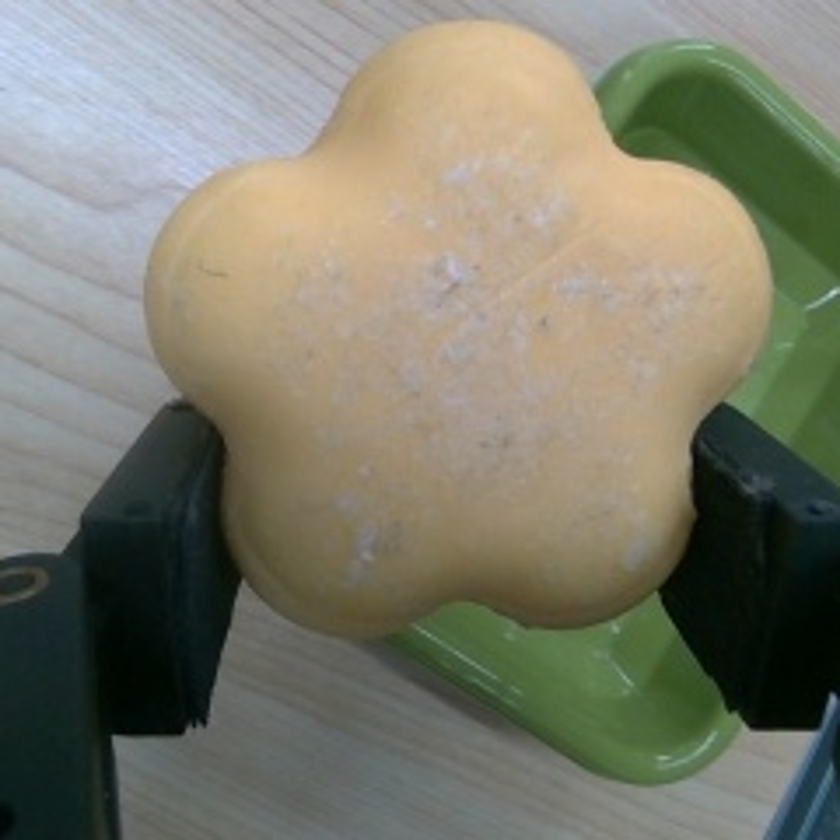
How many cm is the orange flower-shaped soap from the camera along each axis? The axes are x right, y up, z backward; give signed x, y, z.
(0.5, 1.1, -7.0)
